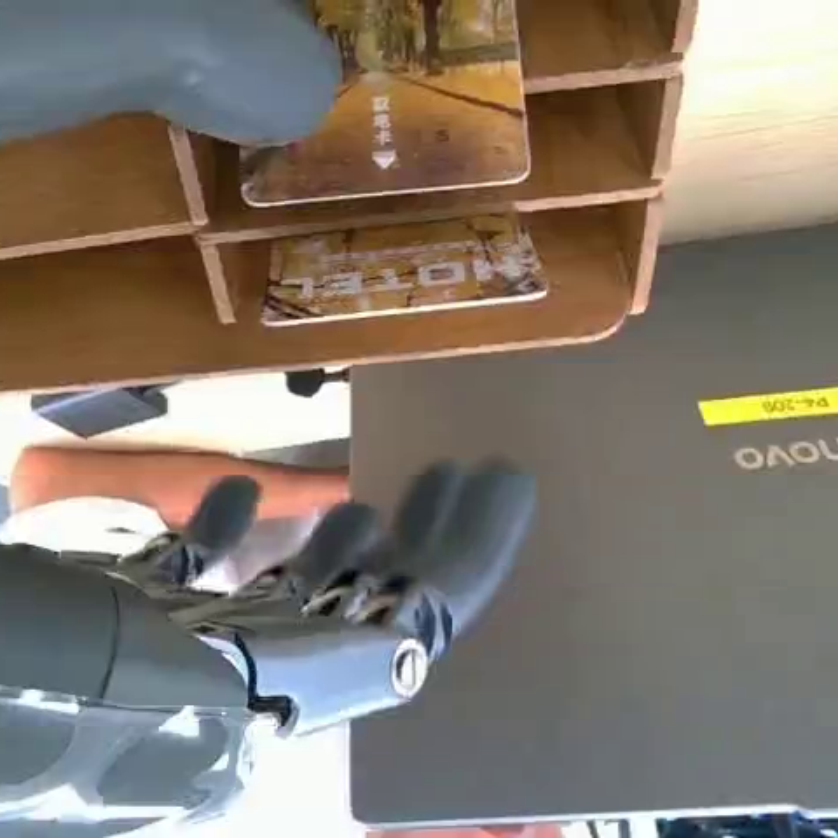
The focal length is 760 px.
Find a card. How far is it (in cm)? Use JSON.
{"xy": [433, 266], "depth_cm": 16.6}
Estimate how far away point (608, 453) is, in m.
0.294
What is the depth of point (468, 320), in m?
0.181
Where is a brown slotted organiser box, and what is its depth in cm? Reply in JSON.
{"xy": [58, 271], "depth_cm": 19.8}
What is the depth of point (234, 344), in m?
0.182
